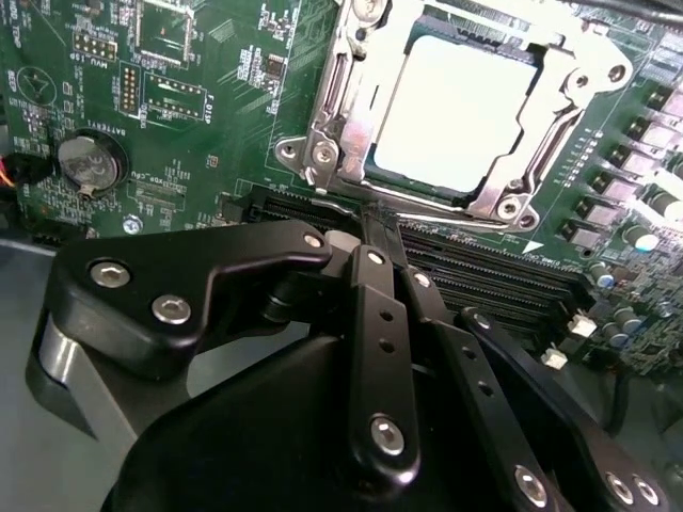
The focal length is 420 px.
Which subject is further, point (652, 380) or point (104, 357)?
point (652, 380)

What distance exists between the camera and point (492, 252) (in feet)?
0.557

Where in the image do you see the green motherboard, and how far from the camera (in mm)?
[192, 116], 143 mm

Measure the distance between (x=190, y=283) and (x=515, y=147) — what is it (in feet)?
0.370

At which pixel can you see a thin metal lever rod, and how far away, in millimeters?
(449, 221), 161 millimeters

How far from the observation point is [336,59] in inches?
4.99

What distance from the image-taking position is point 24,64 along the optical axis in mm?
135

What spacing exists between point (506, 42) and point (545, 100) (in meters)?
0.022

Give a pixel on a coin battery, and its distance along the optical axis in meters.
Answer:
(92, 161), 0.146 meters

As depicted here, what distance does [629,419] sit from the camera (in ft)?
0.609

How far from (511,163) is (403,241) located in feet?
0.156

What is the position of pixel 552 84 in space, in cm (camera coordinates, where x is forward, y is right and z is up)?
(12.9, 6.5, 5.2)

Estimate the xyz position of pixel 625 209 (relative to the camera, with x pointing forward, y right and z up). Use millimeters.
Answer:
(159, 109, 16)

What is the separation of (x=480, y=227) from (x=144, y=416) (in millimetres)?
132

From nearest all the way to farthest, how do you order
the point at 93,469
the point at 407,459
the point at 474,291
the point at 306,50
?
the point at 407,459 → the point at 93,469 → the point at 306,50 → the point at 474,291

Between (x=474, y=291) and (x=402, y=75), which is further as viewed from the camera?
(x=474, y=291)

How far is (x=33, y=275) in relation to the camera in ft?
0.509

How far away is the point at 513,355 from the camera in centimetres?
10.6

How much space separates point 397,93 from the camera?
0.428 ft

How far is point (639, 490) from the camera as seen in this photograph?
77mm

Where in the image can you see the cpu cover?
(340,98)
